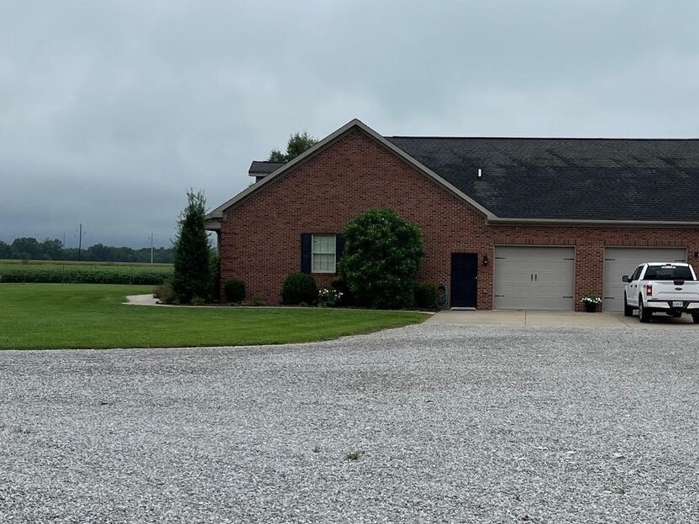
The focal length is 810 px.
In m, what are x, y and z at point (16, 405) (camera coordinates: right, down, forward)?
(-3.28, 1.42, 8.24)

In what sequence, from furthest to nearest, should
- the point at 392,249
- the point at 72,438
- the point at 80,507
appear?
the point at 392,249, the point at 72,438, the point at 80,507

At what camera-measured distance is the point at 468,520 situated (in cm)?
462

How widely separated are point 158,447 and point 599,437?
3.60 m

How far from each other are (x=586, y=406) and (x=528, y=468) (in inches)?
105

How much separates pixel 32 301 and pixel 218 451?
25.3 m

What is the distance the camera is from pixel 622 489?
5.17m

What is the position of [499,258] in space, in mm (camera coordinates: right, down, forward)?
(4843, -123, 25737)

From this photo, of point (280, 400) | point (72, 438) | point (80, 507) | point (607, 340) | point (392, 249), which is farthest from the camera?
point (392, 249)

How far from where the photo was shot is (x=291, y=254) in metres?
26.3

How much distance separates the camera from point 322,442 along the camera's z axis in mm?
6512

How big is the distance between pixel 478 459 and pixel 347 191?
2048 centimetres

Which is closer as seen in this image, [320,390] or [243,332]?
[320,390]

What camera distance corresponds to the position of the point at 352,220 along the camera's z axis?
24.9 meters

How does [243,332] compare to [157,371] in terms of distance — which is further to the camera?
[243,332]

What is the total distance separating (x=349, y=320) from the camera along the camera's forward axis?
19855 millimetres

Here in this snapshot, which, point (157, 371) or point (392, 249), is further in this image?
point (392, 249)

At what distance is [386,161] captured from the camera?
84.8 feet

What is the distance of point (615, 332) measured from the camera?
17232mm

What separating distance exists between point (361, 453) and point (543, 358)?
22.2 ft

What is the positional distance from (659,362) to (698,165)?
17269 mm

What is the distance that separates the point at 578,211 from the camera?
25.1 metres

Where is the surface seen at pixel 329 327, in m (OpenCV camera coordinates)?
(-0.43, 1.43, 17.76)
